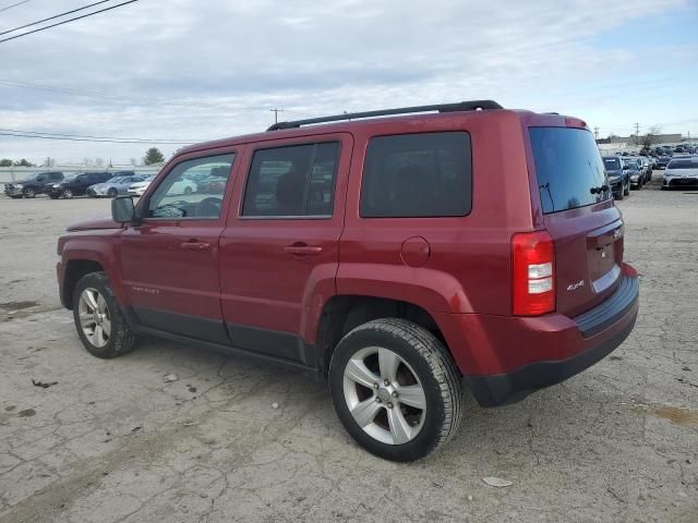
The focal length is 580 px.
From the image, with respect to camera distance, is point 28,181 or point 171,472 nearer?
point 171,472

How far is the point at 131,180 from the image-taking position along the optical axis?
36.9 meters

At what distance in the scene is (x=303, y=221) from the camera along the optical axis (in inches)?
137

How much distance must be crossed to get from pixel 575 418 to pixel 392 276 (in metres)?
1.63

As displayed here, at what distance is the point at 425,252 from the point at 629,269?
1.89 m

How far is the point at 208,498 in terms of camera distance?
2.92 metres

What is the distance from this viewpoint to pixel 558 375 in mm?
2783

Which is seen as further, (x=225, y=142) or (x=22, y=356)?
(x=22, y=356)

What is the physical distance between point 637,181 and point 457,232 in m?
29.7

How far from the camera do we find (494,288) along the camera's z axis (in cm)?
275

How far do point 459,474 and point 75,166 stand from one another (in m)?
81.2

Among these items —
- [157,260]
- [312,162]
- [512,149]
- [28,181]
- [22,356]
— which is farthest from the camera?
[28,181]

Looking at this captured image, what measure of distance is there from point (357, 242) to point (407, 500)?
1.34 m

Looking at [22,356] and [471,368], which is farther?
[22,356]

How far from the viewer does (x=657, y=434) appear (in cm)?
338

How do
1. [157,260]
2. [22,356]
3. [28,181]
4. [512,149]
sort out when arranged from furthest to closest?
[28,181]
[22,356]
[157,260]
[512,149]

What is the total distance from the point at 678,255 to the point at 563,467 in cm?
749

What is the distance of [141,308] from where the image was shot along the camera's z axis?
4.64 metres

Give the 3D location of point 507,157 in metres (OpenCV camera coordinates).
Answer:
(0.77, -0.50, 2.81)

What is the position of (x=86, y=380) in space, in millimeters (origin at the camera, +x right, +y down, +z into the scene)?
(-2094, 954, 4625)

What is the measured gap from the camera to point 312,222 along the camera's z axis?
3.42 meters

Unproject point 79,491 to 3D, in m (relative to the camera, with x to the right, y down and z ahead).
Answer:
(-1.41, 1.20, 3.02)

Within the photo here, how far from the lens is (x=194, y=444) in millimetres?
3500
